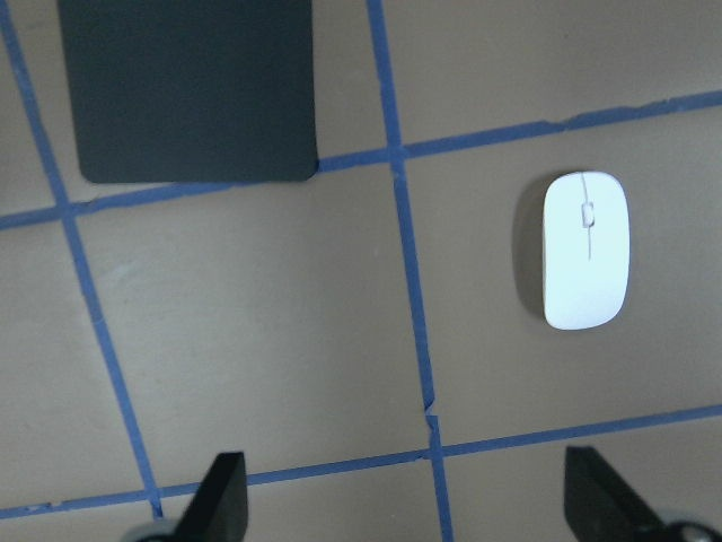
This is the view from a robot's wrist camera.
(1) For my lab report, what is the width of the mouse at pixel (x=584, y=253) in cm? Reply in plain English.
Solution: The width across the mouse at pixel (x=584, y=253) works out to 5.8 cm.
(2) Next: overall length of the mouse at pixel (x=584, y=253). Give it in cm. Reply in plain English.
Solution: Based on the photo, the length of the mouse at pixel (x=584, y=253) is estimated at 11.2 cm.
(3) How far does the camera sit from the mouse at pixel (x=584, y=253) in cm? Reply in plain English.
Solution: The camera depth at the mouse at pixel (x=584, y=253) is 35.6 cm.
